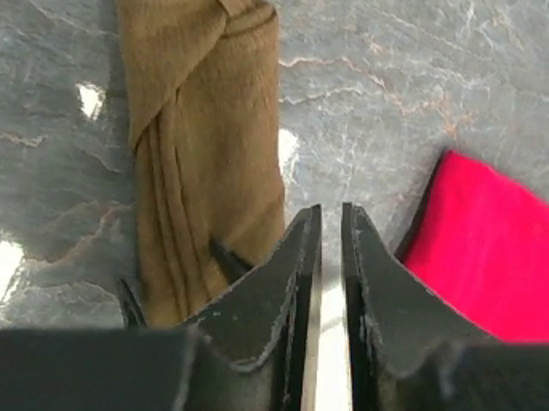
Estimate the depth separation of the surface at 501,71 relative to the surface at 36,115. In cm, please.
The surface at 501,71 is 15.6 cm farther back.
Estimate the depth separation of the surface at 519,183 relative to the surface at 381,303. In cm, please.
The surface at 519,183 is 37.6 cm farther back.
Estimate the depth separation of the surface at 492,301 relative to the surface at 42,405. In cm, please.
The surface at 492,301 is 45.3 cm farther back.
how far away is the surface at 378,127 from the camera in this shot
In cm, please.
Looks like 39.3 cm.
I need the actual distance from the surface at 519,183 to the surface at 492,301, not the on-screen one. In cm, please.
Close to 9.6 cm.
